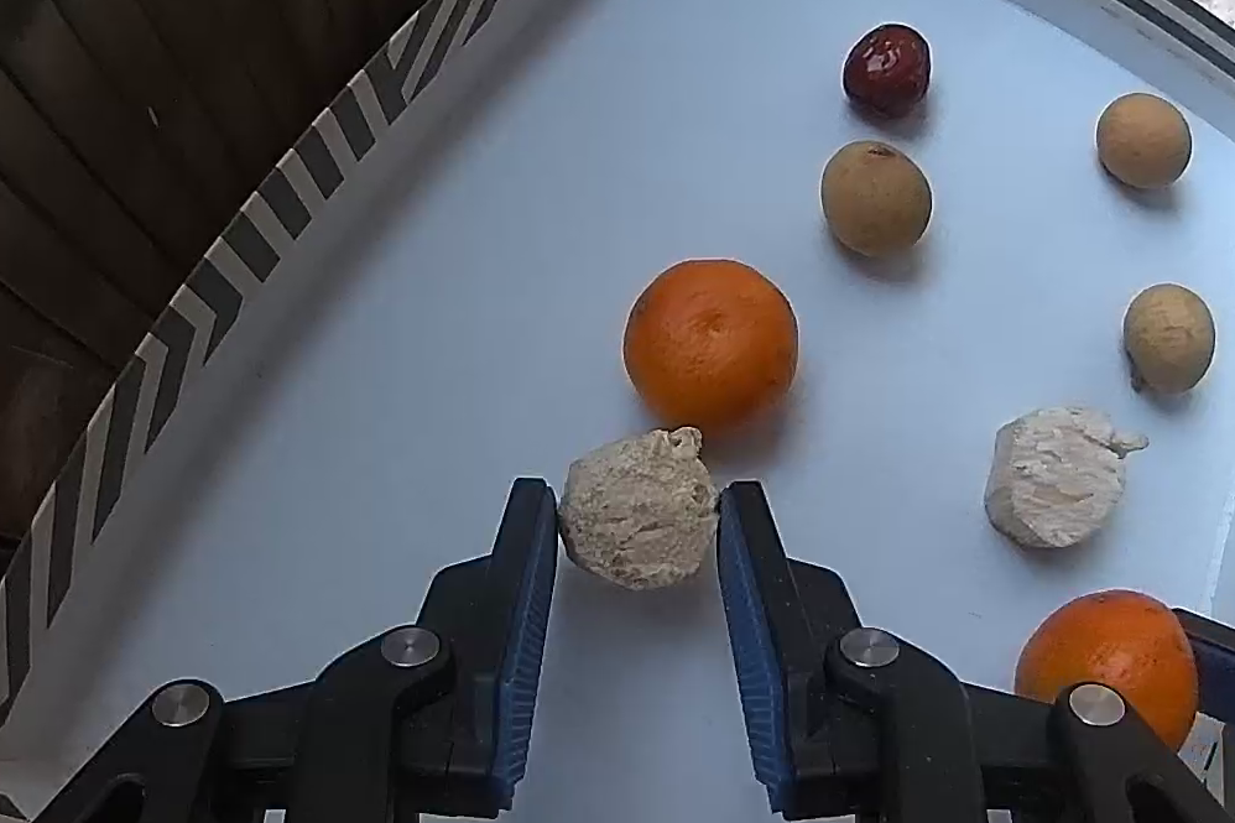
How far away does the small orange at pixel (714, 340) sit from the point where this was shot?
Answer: 13.1cm
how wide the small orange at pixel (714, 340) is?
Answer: 3.1cm
